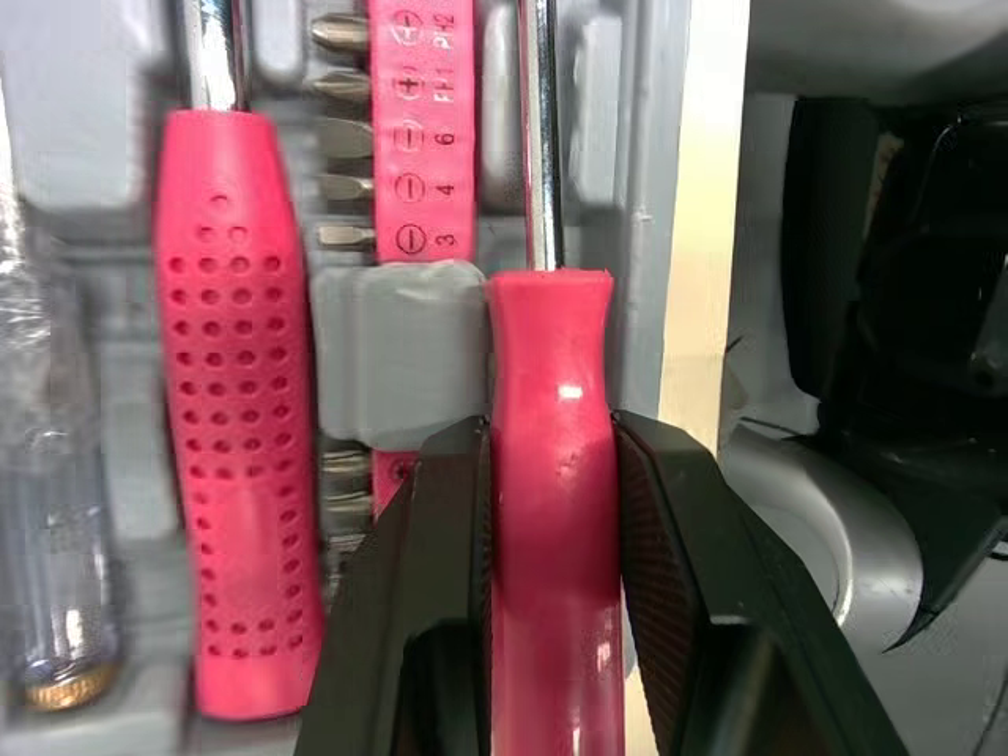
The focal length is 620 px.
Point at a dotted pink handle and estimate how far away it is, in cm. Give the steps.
Location: (421, 38)
Opposite edges: (374, 131), (474, 129)
Size in pixels = √((474 − 374)² + (131 − 129)²) = 100 px
Real size ≈ 1.7 cm
Distance from the camera = focal length × real size ÷ size in pixels = 620 × 1.7 ÷ 100 = 10.5 cm
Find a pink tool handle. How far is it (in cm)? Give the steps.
Location: (232, 295)
Opposite edges: (219, 113), (262, 718)
Size in pixels = √((262 − 219)² + (718 − 113)²) = 607 px
Real size ≈ 11.0 cm
Distance from the camera = focal length × real size ÷ size in pixels = 620 × 11.0 ÷ 607 = 11.2 cm
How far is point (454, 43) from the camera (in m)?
0.104
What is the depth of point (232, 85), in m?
0.101
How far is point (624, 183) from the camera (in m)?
0.114
